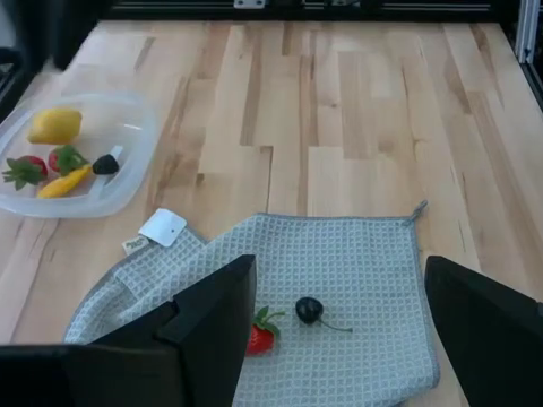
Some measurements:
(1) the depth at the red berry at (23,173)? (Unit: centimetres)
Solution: The red berry at (23,173) is at a depth of 42.4 cm.
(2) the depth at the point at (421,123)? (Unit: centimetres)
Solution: The point at (421,123) is at a depth of 46.1 cm.
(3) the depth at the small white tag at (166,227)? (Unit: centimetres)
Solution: The small white tag at (166,227) is at a depth of 39.8 cm.
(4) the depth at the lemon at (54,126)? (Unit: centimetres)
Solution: The lemon at (54,126) is at a depth of 45.4 cm.
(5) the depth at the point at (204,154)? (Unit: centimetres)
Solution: The point at (204,154) is at a depth of 46.0 cm.
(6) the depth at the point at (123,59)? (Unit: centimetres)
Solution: The point at (123,59) is at a depth of 57.7 cm.
